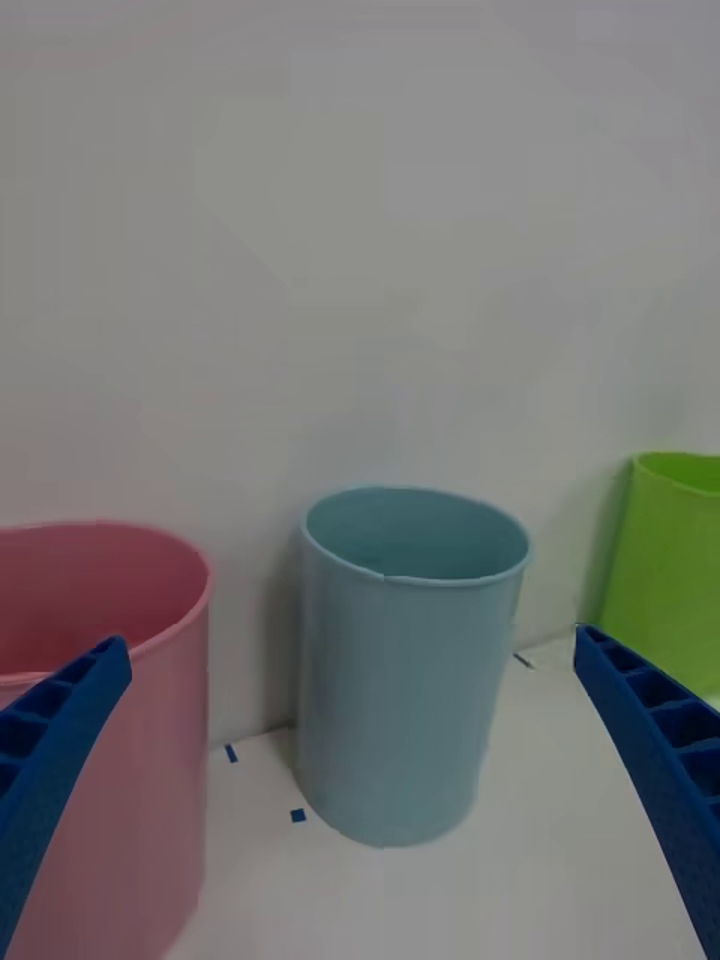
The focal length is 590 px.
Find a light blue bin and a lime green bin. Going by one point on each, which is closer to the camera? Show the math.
Light blue bin: at (405, 627), depth ≈ 36.0 cm
Lime green bin: at (663, 588), depth ≈ 59.9 cm
Compare the depths: 36.0 < 59.9
Answer: light blue bin
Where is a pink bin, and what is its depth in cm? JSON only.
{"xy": [128, 855], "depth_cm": 30.4}
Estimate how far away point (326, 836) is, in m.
0.43
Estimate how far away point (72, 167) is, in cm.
33.0
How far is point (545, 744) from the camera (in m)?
0.54
